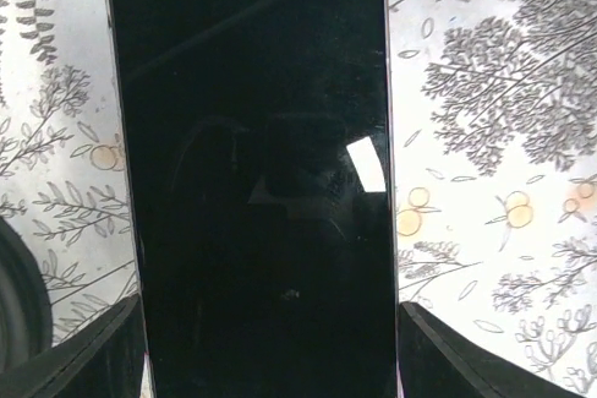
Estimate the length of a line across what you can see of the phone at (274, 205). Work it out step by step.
True size ≈ 6.8 cm
Edges: (132, 210), (391, 201)
Size in the image = √((391 - 132)² + (210 - 201)²) = 259 px
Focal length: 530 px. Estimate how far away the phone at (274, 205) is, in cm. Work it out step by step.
Distance = focal length · true size / size in the image = 530 · 6.8 / 259 = 13.9 cm
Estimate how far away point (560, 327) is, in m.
0.22
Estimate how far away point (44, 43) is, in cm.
18.9
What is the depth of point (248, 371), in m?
0.14
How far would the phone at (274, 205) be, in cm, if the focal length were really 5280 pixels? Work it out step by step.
Distance = focal length · true size / size in the image = 5280 · 6.8 / 259 = 138.6 cm
